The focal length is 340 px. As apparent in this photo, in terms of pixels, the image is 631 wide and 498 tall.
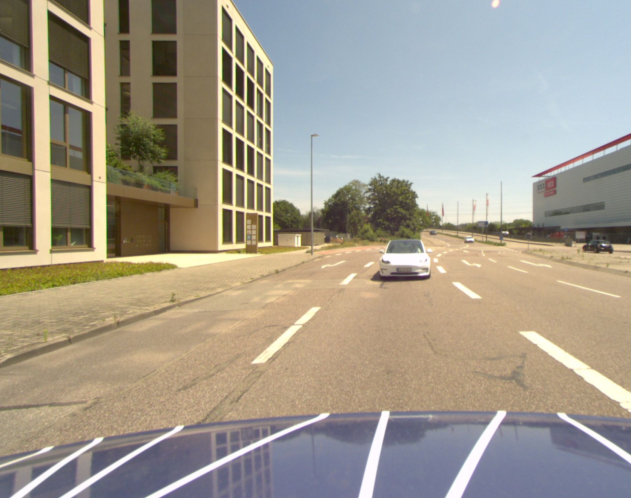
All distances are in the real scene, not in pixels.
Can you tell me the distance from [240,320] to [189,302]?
3013mm

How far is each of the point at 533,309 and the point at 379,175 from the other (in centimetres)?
6971

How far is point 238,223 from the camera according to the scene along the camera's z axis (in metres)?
35.6

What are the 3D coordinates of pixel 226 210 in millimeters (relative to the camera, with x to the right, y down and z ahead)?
(-7418, -3488, 32848)

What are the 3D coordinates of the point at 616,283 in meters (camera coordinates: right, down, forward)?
(9.85, 1.17, 9.48)

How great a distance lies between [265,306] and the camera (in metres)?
9.36

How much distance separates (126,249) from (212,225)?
251 inches

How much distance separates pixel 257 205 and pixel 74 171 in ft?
67.5

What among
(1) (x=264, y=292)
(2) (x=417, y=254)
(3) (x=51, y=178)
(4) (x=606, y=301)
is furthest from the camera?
(3) (x=51, y=178)

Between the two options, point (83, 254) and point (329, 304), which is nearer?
point (329, 304)

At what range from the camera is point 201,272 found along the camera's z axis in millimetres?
17606

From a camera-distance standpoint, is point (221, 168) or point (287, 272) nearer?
point (287, 272)

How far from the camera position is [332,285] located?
12252 millimetres

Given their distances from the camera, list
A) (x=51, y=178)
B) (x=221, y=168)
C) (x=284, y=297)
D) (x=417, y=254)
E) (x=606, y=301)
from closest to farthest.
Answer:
(x=606, y=301), (x=284, y=297), (x=417, y=254), (x=51, y=178), (x=221, y=168)

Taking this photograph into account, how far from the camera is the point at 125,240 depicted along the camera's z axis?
27.2m

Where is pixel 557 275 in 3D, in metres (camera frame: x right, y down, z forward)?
(9.64, 1.08, 12.02)

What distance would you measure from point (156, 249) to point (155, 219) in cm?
234

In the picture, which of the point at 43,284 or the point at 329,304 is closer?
the point at 329,304

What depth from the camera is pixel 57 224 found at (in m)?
17.5

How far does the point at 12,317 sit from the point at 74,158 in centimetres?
1316

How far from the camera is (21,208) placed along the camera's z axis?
16.0m

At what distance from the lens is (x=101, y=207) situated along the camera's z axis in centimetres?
1944

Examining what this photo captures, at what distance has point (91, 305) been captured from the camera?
1025cm
